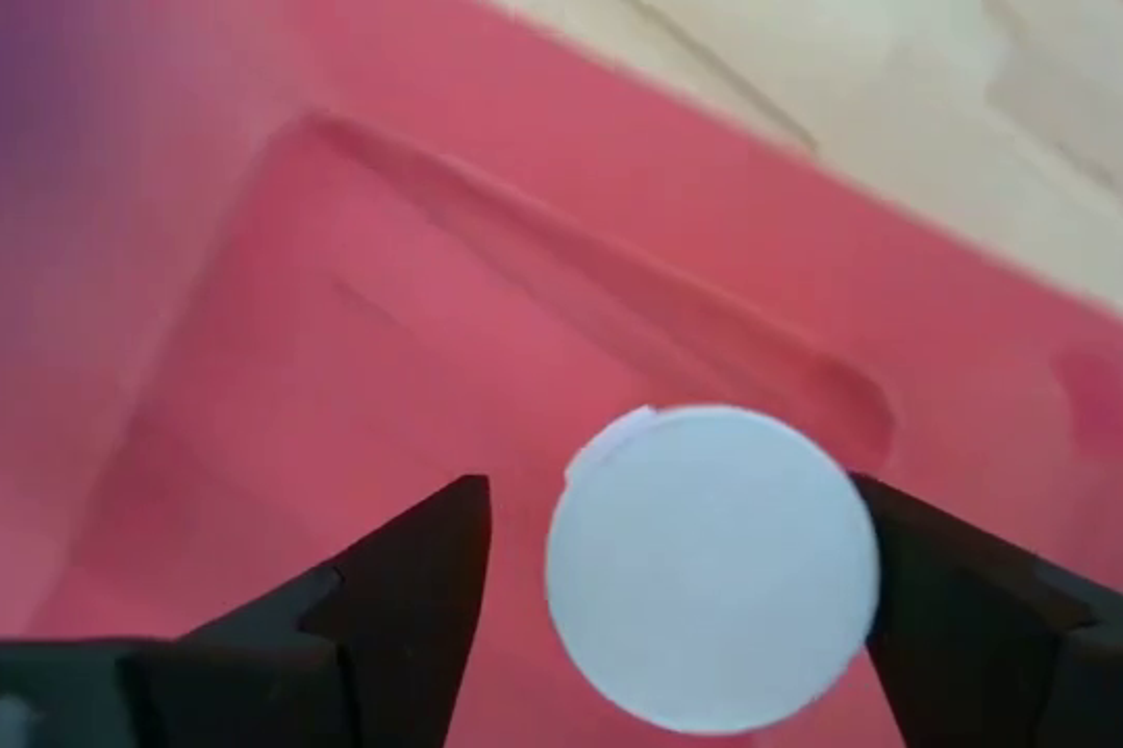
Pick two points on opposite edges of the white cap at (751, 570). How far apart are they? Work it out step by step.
Actual size ≈ 4.3 cm
Edge pixels: (546, 570), (878, 570)
Size in pixels = 878 − 546 = 332 px
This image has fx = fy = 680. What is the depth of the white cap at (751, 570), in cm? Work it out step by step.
Distance from the camera = focal length × actual size / size in pixels = 680 × 4.3 / 332 = 8.8 cm
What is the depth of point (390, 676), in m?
0.07
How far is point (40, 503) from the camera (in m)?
0.15
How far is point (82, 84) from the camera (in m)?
0.15
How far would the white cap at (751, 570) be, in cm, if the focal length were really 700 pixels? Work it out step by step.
Distance from the camera = focal length × actual size / size in pixels = 700 × 4.3 / 332 = 9.1 cm
